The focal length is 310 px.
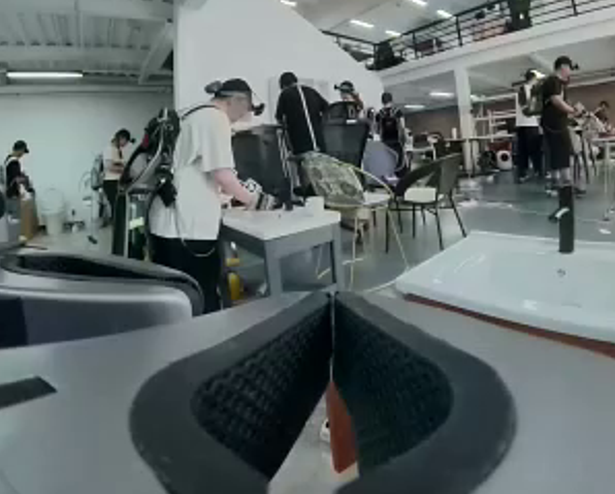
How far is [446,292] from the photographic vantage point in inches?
25.27

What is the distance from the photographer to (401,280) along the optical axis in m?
0.740

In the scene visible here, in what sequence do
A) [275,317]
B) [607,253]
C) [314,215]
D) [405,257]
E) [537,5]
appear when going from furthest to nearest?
1. [537,5]
2. [405,257]
3. [314,215]
4. [607,253]
5. [275,317]

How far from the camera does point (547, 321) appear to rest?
1.560 ft

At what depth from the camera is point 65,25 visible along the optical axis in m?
2.849

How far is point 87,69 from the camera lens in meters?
3.960

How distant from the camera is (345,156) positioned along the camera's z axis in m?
2.437

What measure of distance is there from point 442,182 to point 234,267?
4.615 feet

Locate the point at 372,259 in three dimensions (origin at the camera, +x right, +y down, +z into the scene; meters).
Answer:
(0.444, 0.095, 2.190)

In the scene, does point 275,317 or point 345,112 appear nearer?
point 275,317

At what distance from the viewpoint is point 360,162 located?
255.7cm

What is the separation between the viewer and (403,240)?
8.041 feet

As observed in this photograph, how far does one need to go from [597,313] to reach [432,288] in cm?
32.7

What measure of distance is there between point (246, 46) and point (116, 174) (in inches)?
97.06

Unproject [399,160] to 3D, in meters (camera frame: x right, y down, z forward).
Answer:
(0.944, -0.856, 3.037)

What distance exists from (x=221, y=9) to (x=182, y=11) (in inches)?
22.18

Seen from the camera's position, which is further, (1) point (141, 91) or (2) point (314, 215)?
(1) point (141, 91)

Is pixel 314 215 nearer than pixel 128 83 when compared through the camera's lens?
Yes

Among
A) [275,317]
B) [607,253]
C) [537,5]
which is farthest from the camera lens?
[537,5]

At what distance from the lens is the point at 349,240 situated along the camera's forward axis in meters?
2.618

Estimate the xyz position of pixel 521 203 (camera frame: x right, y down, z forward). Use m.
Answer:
(2.342, -0.348, 3.026)

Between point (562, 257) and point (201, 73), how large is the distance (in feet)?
11.321

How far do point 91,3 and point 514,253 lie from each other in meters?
4.015
